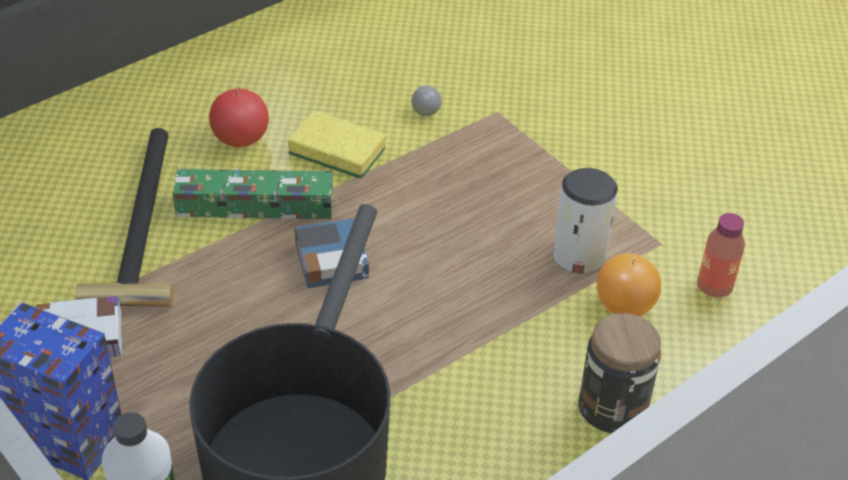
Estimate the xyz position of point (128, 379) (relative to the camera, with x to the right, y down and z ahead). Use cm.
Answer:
(-33.0, 15.6, 145.9)

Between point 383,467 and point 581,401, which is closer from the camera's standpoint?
point 383,467

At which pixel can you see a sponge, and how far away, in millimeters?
(337, 144), 1723 millimeters

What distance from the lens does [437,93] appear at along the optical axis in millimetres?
1792

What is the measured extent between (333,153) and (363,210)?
26.8 cm

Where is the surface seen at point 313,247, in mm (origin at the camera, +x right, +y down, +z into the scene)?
(-134, 9, 1578)

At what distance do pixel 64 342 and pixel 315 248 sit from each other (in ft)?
1.247

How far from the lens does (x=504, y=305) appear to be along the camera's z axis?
1557mm

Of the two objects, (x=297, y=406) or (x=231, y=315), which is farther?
(x=231, y=315)

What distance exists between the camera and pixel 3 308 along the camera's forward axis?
1532 millimetres

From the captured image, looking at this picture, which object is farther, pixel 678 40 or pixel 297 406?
pixel 678 40

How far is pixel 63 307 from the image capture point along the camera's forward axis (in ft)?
4.905

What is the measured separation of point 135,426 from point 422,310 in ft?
1.427

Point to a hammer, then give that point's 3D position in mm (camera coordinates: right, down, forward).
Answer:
(137, 239), at (-348, -1, 1586)

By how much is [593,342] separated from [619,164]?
44.9cm

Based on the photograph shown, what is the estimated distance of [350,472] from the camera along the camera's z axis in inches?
49.58

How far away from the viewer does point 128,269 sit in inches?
60.92

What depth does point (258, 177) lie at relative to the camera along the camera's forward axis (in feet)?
5.408

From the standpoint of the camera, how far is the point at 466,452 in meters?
1.400
